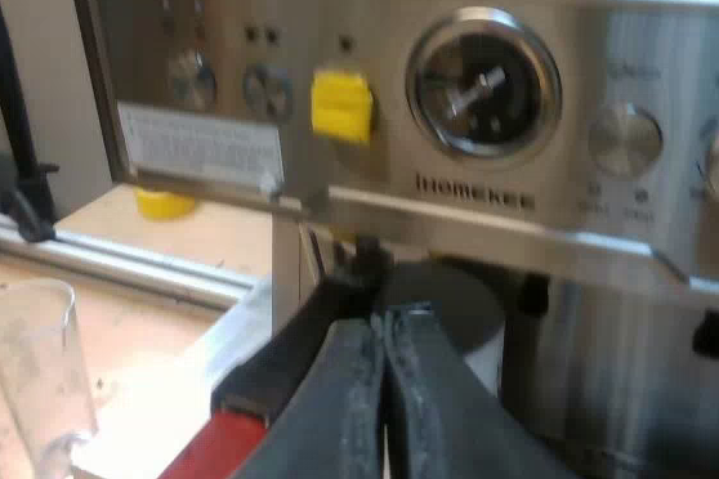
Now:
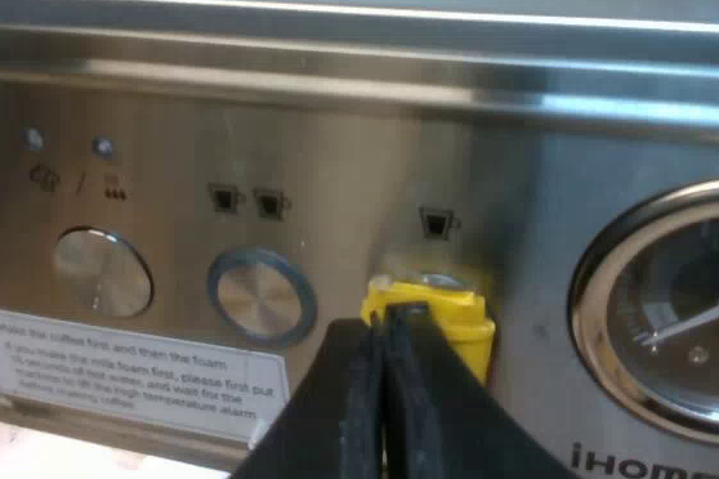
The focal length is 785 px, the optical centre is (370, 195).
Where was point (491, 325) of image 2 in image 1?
[371, 98]
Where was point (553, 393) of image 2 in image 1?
[405, 140]
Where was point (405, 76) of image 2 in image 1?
out of view
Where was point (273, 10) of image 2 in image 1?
out of view
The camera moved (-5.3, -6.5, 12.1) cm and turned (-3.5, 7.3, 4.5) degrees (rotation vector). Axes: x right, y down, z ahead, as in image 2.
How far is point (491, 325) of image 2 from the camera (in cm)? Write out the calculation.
Same point in image 1: (371, 98)
Lens distortion: small
With the camera's turn undone = (371, 98) rotated by (3.5, -7.3, -4.5) degrees = (260, 52)
Disparity in y = 52 − 325 = -273 px
Pixels from centre = 52 − 195 = -143 px
Depth = (focal length × move down − pixels from centre × move ahead) / disparity = (785 × (-6.5) − (-143) × 12.1) / (-273) = (-5102.5 − (-1730.3)) / (-273) = -3372.2 / (-273) = 12.4 cm
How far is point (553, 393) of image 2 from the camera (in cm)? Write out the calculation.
Same point in image 1: (405, 140)
Lens distortion: small
With the camera's turn undone = (405, 140) rotated by (3.5, -7.3, -4.5) degrees = (298, 93)
Disparity in y = 93 − 393 = -300 px
Pixels from centre = 93 − 195 = -102 px
Depth = (focal length × move down − pixels from centre × move ahead) / disparity = (785 × (-6.5) − (-102) × 12.1) / (-300) = (-5102.5 − (-1234.2)) / (-300) = -3868.3 / (-300) = 12.9 cm
